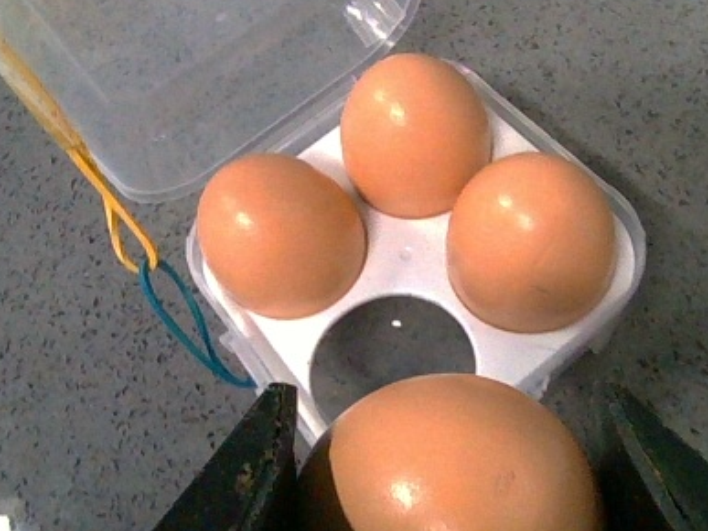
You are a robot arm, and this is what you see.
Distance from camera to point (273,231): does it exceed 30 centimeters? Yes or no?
no

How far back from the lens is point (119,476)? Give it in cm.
21.9 centimeters.

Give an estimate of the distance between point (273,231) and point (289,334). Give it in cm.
I'd say 3.0 centimeters.

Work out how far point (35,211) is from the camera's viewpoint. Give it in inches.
It's 11.0 inches away.

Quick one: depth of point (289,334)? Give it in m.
Around 0.193 meters.

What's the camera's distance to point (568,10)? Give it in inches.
Around 10.5 inches.

